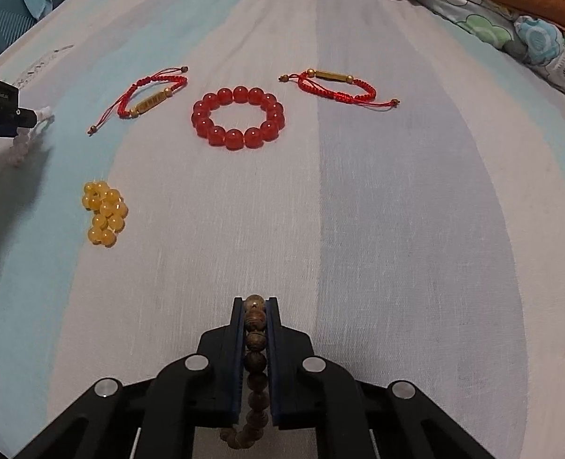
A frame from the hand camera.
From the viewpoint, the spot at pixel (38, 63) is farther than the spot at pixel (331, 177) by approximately 17.7cm.
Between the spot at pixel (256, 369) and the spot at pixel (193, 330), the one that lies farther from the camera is the spot at pixel (193, 330).
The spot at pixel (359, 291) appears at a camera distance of 14.8cm.
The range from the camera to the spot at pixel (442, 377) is 12.4cm.
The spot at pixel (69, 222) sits 16.3cm from the camera.
